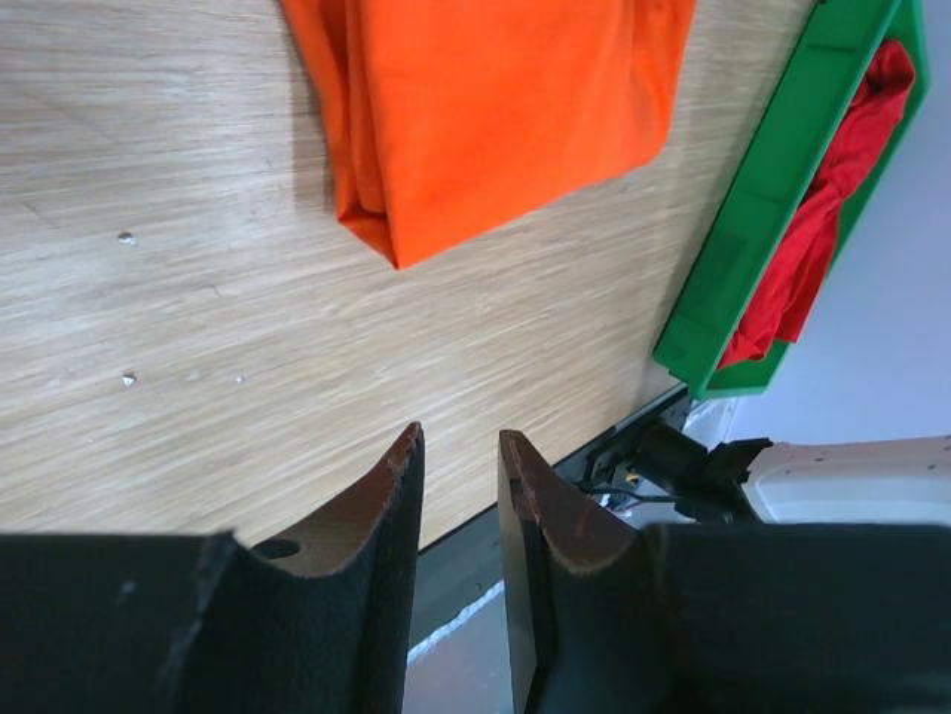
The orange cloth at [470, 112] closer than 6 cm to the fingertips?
No.
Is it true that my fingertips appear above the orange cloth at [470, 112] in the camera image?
No.
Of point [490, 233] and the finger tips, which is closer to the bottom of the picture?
The finger tips.
